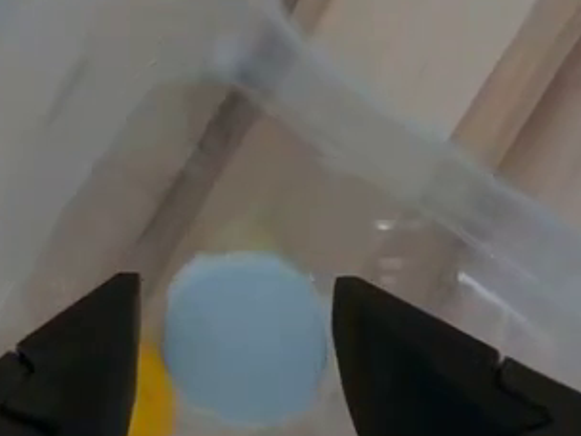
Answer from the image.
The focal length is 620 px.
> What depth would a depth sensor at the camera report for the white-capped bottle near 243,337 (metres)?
0.096 m
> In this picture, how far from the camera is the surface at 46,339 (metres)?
0.075 m
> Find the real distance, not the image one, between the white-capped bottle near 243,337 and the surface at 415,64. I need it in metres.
0.089 m
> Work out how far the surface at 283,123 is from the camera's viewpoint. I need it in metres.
0.154 m
